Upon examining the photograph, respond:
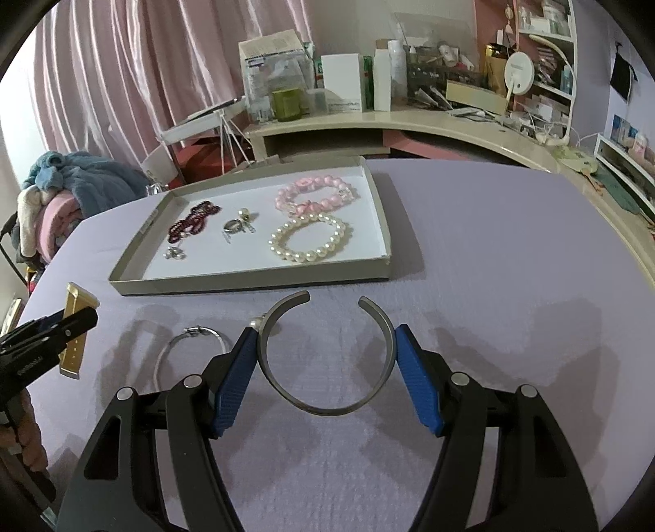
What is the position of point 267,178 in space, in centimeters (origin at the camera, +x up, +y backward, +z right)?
(12.0, -32.7, -8.1)

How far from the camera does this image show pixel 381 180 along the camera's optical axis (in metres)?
0.31

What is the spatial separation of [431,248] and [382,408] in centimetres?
14.7

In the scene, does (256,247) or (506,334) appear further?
(256,247)

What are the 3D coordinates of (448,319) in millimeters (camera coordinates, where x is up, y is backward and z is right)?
(-39, -168, 89)

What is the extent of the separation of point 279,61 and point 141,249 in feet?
2.08

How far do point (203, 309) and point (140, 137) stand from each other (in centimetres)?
114.0

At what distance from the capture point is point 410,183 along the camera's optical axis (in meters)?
0.30

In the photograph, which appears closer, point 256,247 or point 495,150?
point 256,247

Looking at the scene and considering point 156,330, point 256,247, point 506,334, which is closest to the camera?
point 506,334

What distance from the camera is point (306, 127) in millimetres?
592

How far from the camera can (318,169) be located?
31.9cm

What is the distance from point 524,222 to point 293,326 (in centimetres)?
28.1

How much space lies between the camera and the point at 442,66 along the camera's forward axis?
0.63m

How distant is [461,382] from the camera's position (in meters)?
0.07

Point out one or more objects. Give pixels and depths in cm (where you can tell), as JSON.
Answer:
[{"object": "white pearl bracelet", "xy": [307, 240]}, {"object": "grey open cuff", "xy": [324, 409]}, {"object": "shallow grey tray", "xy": [135, 268], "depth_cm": 24.5}, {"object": "cluttered curved shelf", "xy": [450, 123], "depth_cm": 54.5}, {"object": "dark red bead strand", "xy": [193, 223]}, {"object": "pink bead bracelet", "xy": [315, 192]}]

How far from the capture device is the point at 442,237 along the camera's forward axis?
0.23m

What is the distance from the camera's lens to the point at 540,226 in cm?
22.3
